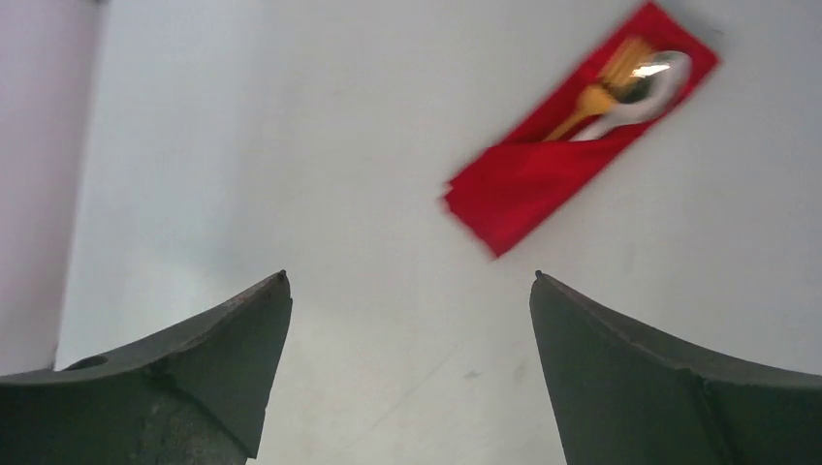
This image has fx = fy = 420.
<question>How far past the fingertips, in the pointing direction, is the shiny metal spoon @ 663,73? Give it in mm.</question>
<answer>230</answer>
<question>how far forward along the gripper's pointing direction is the red napkin @ 529,173 relative to the finger tips
Give it in mm.</question>
<answer>189</answer>
<question>Where along the depth axis is the fork @ 600,94, counting from the camera? Give it in mm.</question>
<answer>353</answer>
<question>How far laterally do the gripper fingers have to travel to be aligned with the fork @ 600,94? Give it in mm. Use signs: + is right.</question>
<answer>160</answer>
<question>how much left or right till im lined up with the red napkin @ 529,173
Give it in mm. Positive means right.</question>
<answer>103</answer>
